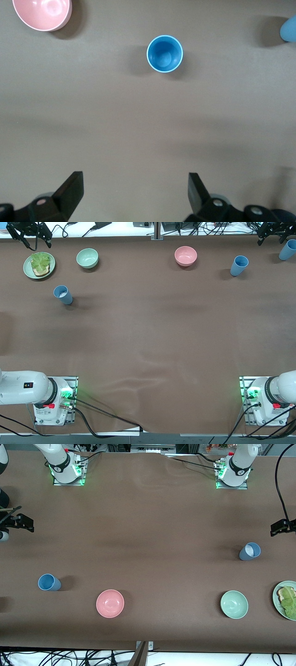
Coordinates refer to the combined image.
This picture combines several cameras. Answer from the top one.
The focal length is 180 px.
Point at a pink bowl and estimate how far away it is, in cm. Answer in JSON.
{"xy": [42, 13], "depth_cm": 46.1}
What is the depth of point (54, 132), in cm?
54.1
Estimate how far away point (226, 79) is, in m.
0.496
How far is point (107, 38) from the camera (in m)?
0.482
